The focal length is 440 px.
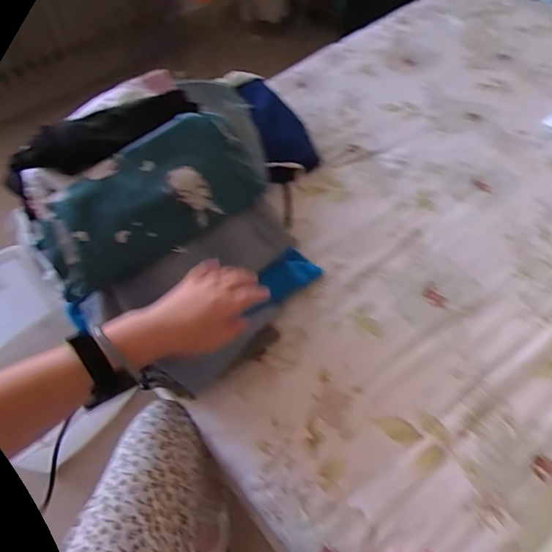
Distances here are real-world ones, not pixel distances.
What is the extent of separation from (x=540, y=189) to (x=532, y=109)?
14.72 inches

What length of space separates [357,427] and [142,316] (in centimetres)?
33.7

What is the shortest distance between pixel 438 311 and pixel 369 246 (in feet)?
0.570

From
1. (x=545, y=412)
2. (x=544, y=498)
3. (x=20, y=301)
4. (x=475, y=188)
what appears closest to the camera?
(x=544, y=498)

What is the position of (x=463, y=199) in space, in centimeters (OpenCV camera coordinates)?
(36.8, -15.0, 86.4)

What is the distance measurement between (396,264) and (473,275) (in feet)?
0.418

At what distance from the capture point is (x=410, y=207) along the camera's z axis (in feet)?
2.820

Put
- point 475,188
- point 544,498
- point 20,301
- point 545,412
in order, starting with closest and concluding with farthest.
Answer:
point 544,498, point 545,412, point 475,188, point 20,301

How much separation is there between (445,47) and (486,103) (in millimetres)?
334

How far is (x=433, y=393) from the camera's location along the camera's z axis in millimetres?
634

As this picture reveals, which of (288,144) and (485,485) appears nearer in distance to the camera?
(485,485)

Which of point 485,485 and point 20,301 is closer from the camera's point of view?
point 485,485

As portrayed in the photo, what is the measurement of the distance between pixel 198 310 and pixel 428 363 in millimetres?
370

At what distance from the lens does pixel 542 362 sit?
65.9 cm

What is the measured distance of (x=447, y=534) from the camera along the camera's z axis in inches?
21.00

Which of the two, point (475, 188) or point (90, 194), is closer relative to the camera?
point (90, 194)

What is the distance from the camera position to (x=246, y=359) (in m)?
0.660

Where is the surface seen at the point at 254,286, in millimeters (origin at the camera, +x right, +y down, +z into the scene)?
(-27, 13, 542)

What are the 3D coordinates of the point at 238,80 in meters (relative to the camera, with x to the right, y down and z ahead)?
(-0.082, -0.426, 0.959)

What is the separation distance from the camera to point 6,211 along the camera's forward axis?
89.0 centimetres

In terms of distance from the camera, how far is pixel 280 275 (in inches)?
28.05

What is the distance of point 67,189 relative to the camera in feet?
1.982

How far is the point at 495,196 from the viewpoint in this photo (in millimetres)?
846
